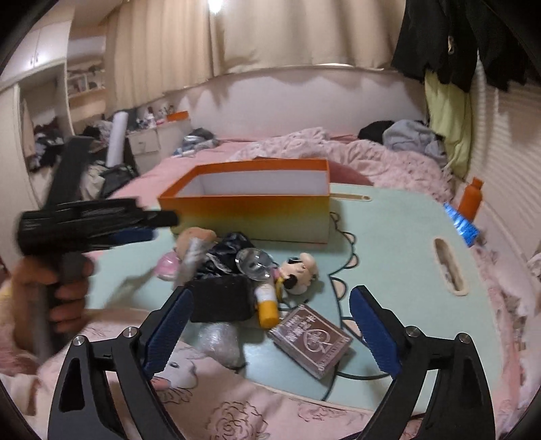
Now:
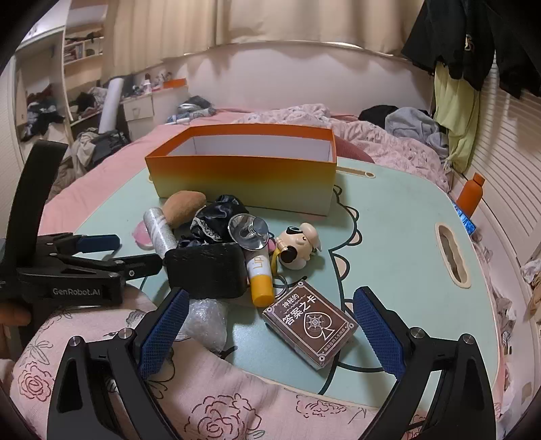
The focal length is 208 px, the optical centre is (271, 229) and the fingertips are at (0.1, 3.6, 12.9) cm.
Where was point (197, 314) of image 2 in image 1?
[212, 335]
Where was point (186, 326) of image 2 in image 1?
[203, 345]
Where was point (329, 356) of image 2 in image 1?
[328, 366]
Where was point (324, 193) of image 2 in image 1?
[321, 222]
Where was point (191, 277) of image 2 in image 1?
[206, 304]
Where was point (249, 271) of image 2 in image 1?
[257, 298]
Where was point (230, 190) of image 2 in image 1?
[237, 225]
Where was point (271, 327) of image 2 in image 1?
[278, 345]
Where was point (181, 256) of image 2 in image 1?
[197, 286]
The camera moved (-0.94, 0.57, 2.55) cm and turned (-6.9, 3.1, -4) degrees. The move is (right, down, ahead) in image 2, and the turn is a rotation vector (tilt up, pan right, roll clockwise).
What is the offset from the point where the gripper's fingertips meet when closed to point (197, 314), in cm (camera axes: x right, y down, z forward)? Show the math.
In image 1: (212, 335)
Lens distortion: too large to triangulate
Depth by eye ≈ 12.0 cm
Right of the camera ≈ -4.8 cm
Down from the camera ≈ 5.5 cm
Offset = (right, down, depth) − fingertips = (-4.8, 5.5, 12.0) − (0.1, 3.6, 12.9) = (-4.9, 1.9, -0.9) cm
Is that point where the fingertips would close? maybe
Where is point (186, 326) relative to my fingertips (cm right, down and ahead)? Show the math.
In image 1: (203, 345)
Lens distortion: too large to triangulate
Depth by eye ≈ 11.5 cm
Right of the camera ≈ -5.5 cm
Down from the camera ≈ 6.2 cm
Offset = (right, down, depth) − fingertips = (-5.5, 6.2, 11.5) − (0.1, 3.6, 12.9) = (-5.6, 2.6, -1.4) cm
Is that point where the fingertips would close? no
